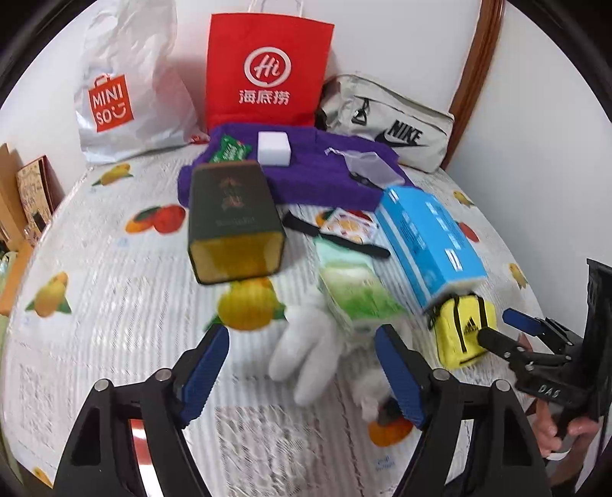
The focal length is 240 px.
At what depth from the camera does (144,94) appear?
0.744 feet

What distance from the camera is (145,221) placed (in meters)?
0.241

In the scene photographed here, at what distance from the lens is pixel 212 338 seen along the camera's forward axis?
0.095 meters

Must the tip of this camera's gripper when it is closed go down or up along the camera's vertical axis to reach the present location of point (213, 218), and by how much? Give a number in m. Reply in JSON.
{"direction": "up", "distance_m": 0.073}

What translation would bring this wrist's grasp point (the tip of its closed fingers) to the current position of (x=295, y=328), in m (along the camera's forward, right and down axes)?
(0.035, -0.004, 0.011)

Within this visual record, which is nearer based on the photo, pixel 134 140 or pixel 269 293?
pixel 269 293

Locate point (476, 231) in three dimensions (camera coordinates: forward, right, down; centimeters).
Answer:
(38.0, 35.5, -7.1)

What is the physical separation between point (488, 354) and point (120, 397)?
339 millimetres

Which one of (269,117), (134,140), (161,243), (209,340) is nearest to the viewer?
(209,340)

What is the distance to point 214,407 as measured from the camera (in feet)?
0.471

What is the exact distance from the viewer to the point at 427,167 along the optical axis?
0.492 metres

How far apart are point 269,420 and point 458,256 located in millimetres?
239

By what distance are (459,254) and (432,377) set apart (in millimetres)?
203

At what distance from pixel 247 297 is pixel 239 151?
25.5cm

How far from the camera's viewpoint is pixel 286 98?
373mm

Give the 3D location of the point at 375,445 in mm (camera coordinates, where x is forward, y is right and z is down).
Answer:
(142, 59, 145)

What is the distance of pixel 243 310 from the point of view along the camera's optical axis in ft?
0.657

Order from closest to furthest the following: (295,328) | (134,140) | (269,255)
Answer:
(295,328)
(269,255)
(134,140)

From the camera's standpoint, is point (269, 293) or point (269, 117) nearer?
point (269, 293)

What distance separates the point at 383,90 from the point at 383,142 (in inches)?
4.89

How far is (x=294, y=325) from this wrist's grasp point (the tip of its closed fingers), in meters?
0.037

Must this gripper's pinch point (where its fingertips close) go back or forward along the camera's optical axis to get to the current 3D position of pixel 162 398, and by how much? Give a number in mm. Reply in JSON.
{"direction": "back", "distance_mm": 74}

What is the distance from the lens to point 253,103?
36.9cm

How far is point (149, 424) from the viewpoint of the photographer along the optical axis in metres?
0.046

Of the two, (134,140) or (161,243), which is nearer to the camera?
(161,243)

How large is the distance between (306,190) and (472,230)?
13.67 inches

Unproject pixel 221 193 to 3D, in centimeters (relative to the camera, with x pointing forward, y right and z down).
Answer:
(19.8, -7.4, -6.6)
